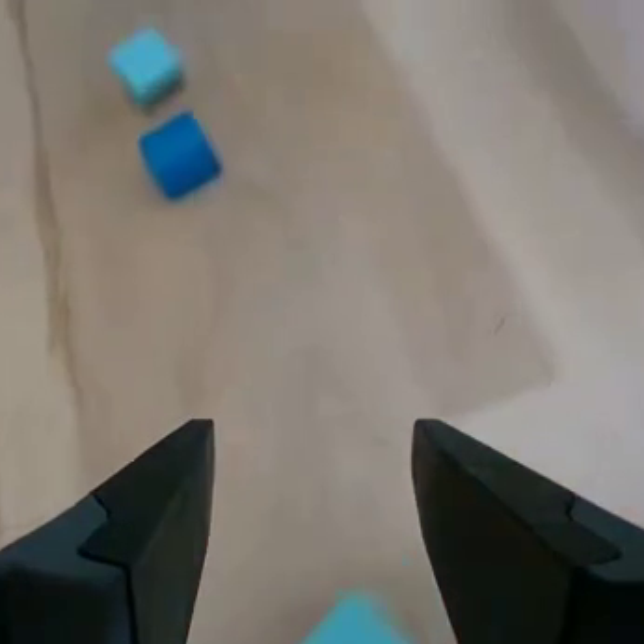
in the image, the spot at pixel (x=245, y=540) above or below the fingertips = below
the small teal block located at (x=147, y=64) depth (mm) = 317
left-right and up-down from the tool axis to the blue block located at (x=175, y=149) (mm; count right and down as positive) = (-50, -40)
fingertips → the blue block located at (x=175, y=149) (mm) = 212
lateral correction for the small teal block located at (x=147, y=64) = left
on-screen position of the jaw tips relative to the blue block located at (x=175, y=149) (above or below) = below
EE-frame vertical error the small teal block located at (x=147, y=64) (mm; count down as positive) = -80
